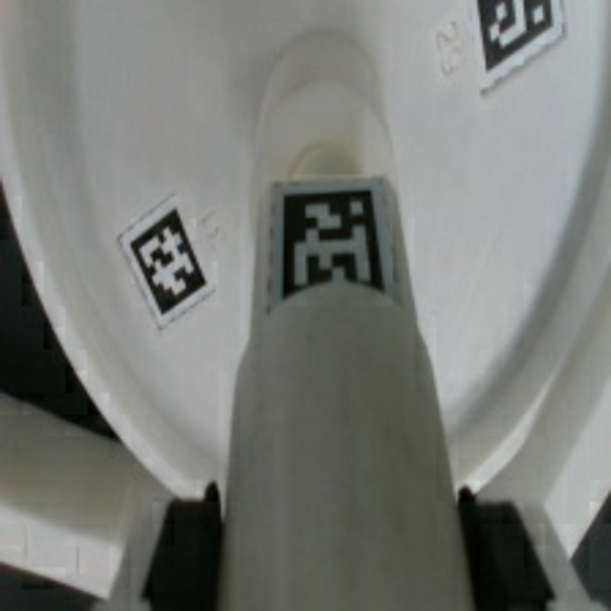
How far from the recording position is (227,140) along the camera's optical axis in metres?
0.146

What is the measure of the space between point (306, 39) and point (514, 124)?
0.230 ft

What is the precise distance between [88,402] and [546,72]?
7.50 inches

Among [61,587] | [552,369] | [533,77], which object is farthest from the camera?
[61,587]

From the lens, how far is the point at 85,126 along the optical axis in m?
0.144

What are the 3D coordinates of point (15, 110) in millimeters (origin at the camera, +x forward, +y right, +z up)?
(134, -91, 33)

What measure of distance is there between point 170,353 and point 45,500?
60 mm

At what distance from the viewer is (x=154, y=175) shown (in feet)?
0.493

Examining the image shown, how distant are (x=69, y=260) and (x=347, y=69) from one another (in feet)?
0.351

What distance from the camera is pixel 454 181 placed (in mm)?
150

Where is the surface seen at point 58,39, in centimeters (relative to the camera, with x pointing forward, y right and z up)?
(13.4, -7.8, 4.6)

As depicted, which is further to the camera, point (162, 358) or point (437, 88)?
point (162, 358)

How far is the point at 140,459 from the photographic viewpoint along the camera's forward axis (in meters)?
0.192

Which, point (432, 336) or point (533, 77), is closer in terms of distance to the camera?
point (533, 77)

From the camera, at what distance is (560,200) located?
151 millimetres

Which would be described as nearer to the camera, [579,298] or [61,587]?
[579,298]

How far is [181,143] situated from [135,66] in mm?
19

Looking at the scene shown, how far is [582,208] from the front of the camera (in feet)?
0.494

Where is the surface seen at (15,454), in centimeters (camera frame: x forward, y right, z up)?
(17.5, -12.0, -3.5)

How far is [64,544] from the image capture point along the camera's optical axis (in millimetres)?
177

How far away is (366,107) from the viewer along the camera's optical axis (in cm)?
11.6

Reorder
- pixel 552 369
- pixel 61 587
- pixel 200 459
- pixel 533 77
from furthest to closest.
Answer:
pixel 61 587 > pixel 200 459 > pixel 552 369 > pixel 533 77

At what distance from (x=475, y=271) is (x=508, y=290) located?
14mm
